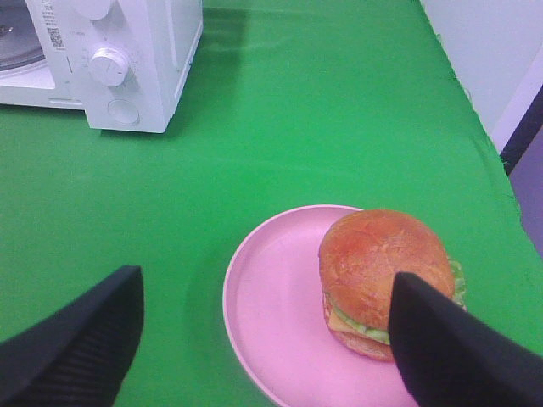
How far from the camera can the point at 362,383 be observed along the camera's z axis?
33.9 centimetres

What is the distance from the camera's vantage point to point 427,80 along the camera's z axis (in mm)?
681

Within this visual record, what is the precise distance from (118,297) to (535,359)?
0.274 feet

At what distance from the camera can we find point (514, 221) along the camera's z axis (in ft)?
1.58

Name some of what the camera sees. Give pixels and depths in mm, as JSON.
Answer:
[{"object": "burger", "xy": [382, 272], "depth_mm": 308}, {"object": "round pink plate", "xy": [272, 314], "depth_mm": 374}]

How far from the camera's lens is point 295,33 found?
2.516 feet

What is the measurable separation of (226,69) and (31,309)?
1.430 feet

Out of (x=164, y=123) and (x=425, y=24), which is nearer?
(x=164, y=123)

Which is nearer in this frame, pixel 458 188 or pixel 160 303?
pixel 160 303

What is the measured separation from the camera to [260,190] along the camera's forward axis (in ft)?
1.60

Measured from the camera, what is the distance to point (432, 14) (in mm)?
821

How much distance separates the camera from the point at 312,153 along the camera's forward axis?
54.0 cm

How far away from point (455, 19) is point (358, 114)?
0.946 feet

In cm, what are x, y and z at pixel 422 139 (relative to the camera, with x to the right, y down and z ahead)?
(20.3, -6.5, 57.4)

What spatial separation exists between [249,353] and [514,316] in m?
0.25

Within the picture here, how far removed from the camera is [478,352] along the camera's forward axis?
0.259ft

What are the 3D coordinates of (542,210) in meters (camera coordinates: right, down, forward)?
(0.680, 0.059, 1.077)

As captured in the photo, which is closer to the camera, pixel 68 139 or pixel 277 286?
pixel 277 286
